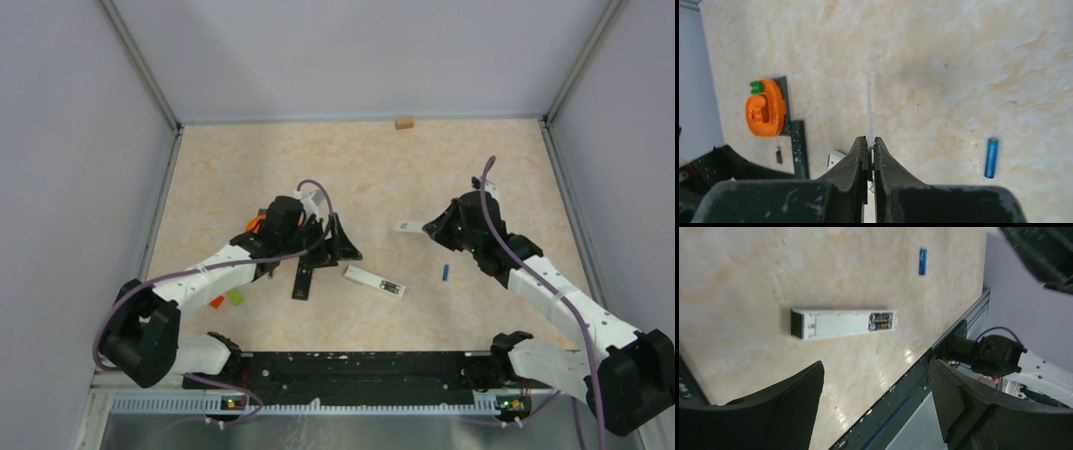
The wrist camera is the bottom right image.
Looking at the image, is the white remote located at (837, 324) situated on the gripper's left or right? left
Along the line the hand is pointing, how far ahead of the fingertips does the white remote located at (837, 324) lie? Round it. about 3 in
